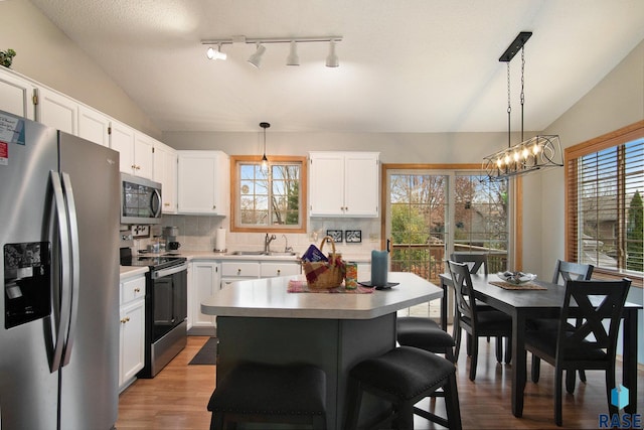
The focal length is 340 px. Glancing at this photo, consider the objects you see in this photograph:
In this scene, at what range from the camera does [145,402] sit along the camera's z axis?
2461 millimetres

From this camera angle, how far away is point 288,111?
407 centimetres

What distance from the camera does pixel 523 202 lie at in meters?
4.39

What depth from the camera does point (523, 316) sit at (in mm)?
2285

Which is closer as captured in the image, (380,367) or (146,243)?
(380,367)

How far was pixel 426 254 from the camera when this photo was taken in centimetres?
448

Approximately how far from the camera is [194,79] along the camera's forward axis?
3494mm

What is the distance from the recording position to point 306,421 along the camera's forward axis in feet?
4.03

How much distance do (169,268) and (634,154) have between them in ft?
14.6

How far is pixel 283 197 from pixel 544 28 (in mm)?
3241

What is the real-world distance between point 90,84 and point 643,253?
5.35m

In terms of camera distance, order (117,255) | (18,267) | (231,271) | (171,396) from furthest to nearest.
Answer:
(231,271) → (171,396) → (117,255) → (18,267)

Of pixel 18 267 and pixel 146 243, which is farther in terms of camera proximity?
pixel 146 243

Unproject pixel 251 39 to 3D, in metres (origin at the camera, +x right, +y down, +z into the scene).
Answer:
(-0.62, -1.53, 2.93)

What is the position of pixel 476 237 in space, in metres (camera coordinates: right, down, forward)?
(2.04, 0.29, 4.44)

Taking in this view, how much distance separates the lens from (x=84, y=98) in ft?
10.3

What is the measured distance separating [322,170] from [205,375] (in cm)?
251

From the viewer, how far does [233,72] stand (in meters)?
3.38

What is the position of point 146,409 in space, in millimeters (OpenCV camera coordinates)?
(-1238, 1370, 2369)

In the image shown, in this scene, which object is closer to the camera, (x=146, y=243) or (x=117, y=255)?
(x=117, y=255)

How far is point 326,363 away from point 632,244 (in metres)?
3.28

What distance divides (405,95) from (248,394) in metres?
3.39

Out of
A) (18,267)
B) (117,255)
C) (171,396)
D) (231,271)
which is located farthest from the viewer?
(231,271)
